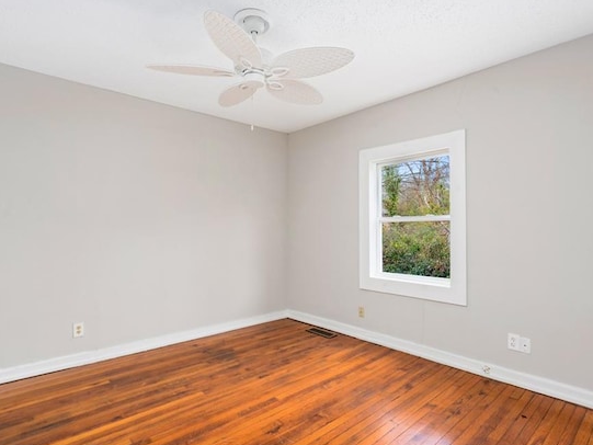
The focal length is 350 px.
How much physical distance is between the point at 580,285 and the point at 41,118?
13.9 feet

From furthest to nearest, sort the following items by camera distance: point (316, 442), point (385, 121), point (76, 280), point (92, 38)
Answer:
point (385, 121), point (76, 280), point (92, 38), point (316, 442)

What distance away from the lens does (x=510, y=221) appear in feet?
8.76

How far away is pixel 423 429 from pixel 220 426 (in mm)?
1198

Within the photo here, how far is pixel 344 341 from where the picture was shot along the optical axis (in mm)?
3638

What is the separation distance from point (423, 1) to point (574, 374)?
8.43 ft

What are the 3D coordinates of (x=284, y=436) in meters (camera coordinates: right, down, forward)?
(-0.07, 1.21, 1.97)

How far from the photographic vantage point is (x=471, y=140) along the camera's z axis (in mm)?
2897

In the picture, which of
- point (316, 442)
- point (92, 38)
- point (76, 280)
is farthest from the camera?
point (76, 280)

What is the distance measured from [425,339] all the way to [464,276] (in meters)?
0.70

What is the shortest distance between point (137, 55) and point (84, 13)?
20.1 inches

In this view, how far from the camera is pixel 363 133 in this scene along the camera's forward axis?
3.77 meters

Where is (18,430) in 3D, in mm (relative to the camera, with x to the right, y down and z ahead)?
(-1633, 1217, 2040)

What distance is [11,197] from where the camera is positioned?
272 centimetres

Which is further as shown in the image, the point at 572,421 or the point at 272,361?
the point at 272,361

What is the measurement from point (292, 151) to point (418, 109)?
1845 mm

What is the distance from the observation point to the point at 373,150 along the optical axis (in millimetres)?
3651

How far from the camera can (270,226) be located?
4492mm

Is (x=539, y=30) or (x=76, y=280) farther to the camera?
(x=76, y=280)

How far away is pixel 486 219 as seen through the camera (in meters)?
2.81

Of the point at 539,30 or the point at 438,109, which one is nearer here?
the point at 539,30

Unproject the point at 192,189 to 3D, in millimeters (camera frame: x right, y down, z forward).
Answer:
(-1126, -362, 3755)

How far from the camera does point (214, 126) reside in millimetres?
3946
